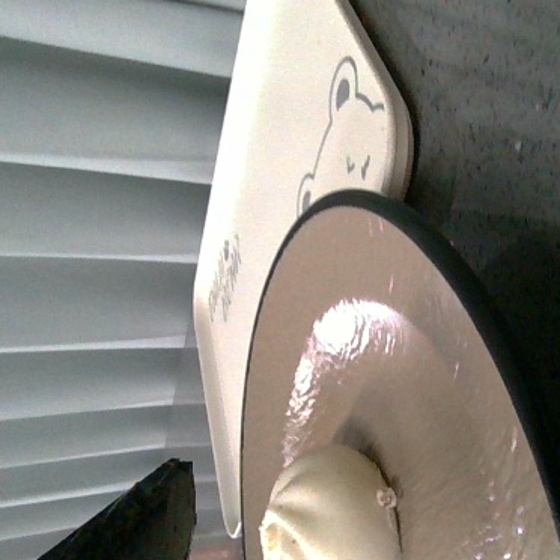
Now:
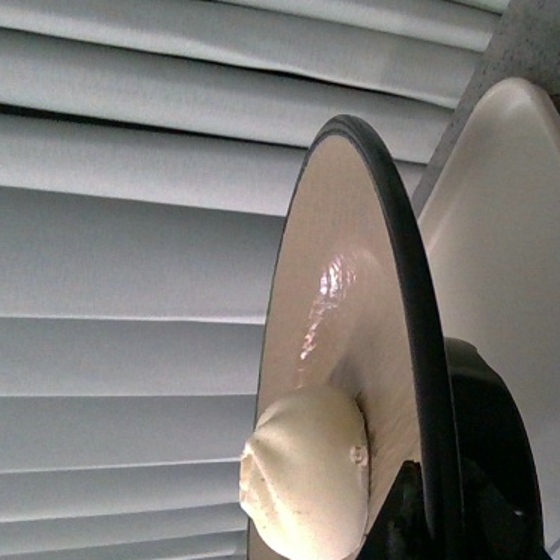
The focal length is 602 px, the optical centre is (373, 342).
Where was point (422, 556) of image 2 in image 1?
on the gripper
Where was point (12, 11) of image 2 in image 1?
out of view
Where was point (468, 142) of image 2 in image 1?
out of view
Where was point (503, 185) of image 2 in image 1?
out of view
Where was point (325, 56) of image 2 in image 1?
out of view
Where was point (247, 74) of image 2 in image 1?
out of view
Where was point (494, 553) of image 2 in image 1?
on the gripper
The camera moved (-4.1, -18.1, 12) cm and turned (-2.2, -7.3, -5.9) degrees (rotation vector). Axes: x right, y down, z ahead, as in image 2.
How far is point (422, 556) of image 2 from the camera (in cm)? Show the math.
In image 1: it moves with the camera, so can't triangulate
Estimated depth ≈ 7.4 cm
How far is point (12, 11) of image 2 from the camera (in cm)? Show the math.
In image 1: out of view, so can't triangulate
Estimated depth ≈ 22.7 cm
